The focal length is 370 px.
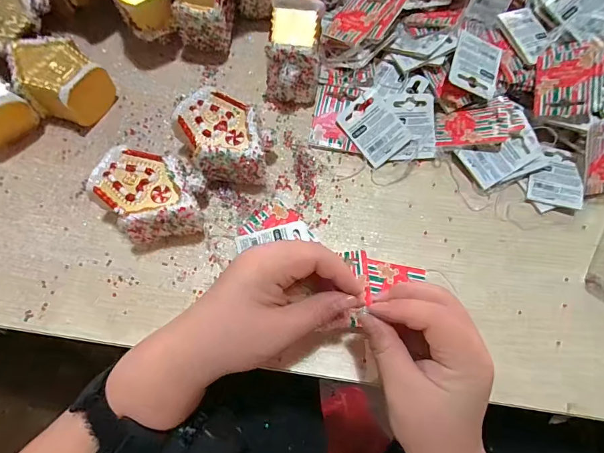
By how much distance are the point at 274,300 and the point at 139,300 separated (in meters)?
0.13

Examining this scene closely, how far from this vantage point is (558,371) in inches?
10.90

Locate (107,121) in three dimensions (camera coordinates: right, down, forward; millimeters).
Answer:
(-183, -99, 355)

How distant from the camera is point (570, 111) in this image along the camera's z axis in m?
0.33

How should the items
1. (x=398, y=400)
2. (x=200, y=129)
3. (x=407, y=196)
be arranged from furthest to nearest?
1. (x=407, y=196)
2. (x=200, y=129)
3. (x=398, y=400)

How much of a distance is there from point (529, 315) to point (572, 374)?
1.91 inches

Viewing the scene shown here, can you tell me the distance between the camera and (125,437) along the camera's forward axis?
22.6 centimetres

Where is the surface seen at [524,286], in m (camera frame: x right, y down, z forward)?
(0.182, 0.049, 0.304)

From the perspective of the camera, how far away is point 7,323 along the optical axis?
0.28 m

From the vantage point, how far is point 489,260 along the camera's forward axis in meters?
0.31

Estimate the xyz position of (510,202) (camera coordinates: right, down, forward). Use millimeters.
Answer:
(186, -21, 332)

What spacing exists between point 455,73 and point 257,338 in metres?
0.28

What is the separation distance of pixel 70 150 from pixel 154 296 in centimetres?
16.1

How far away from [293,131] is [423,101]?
0.12 m

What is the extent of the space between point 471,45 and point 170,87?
0.29 m

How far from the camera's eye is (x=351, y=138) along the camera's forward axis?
1.126ft

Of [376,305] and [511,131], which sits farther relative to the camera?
[511,131]

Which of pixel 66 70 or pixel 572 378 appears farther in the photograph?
pixel 66 70

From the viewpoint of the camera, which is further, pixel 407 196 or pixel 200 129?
pixel 407 196

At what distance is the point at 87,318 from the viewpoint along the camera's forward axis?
285mm

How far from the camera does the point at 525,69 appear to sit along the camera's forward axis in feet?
1.15

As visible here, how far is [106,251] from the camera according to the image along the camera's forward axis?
0.999 feet

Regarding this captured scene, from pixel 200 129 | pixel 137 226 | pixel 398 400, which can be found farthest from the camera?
pixel 200 129
